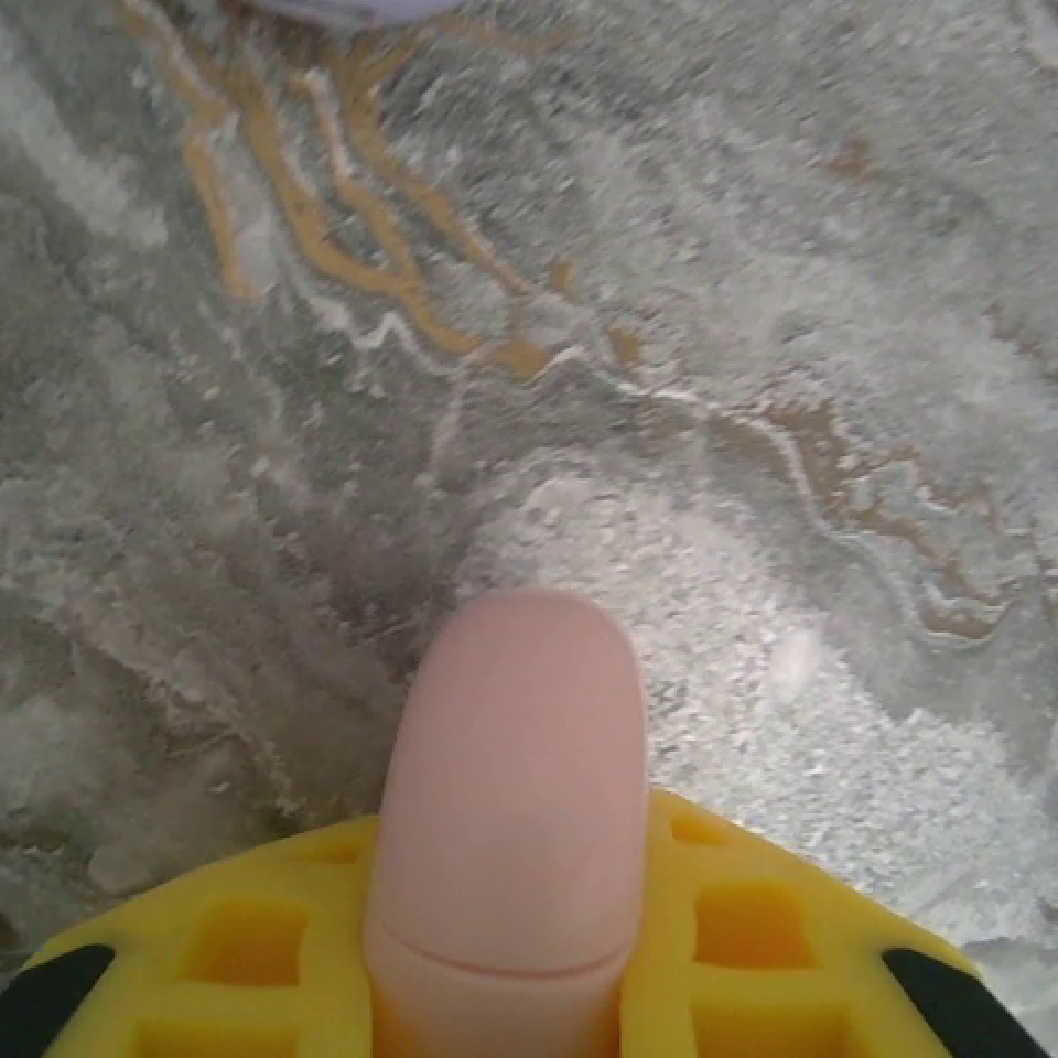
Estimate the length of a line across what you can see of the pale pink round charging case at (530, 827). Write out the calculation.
Physical size ≈ 2.0 cm
Edges: (381, 808), (644, 843)
Apparent size = sqrt((644 - 381)^2 + (843 - 808)^2) = 265 px
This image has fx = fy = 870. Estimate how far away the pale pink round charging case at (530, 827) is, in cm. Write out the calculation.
Depth = focal length * physical size / apparent size = 870 * 2.0 / 265 = 6.6 cm
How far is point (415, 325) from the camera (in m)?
0.10
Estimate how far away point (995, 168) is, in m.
0.15
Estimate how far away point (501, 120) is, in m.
0.10
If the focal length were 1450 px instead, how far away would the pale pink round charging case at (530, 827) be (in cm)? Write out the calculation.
Depth = focal length * physical size / apparent size = 1450 * 2.0 / 265 = 10.9 cm
